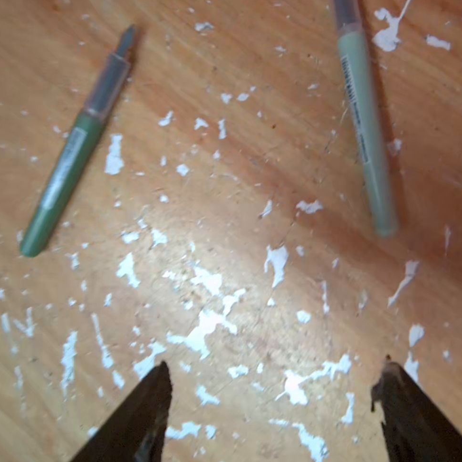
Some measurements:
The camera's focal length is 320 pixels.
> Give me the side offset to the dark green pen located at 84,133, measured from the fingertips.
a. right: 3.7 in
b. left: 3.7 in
b. left: 3.7 in
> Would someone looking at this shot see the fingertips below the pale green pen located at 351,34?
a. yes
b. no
a. yes
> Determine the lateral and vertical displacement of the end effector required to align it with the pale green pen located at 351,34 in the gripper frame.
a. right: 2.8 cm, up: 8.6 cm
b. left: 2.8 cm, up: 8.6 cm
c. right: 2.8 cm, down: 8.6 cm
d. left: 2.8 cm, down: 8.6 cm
a. right: 2.8 cm, up: 8.6 cm
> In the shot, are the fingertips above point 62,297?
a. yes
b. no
b. no
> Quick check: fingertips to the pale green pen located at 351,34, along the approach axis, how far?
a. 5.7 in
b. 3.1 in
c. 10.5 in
b. 3.1 in
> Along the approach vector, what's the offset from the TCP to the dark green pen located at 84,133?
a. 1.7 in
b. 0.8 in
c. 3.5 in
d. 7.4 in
c. 3.5 in
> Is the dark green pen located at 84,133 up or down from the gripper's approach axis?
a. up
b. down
a. up
